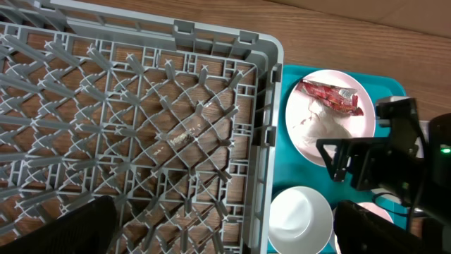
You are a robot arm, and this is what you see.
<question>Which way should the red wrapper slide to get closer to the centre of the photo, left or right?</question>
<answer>Left</answer>
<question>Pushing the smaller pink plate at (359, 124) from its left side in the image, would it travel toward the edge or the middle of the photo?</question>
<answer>The edge</answer>
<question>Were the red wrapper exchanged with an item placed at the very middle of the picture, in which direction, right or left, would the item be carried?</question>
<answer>Right</answer>
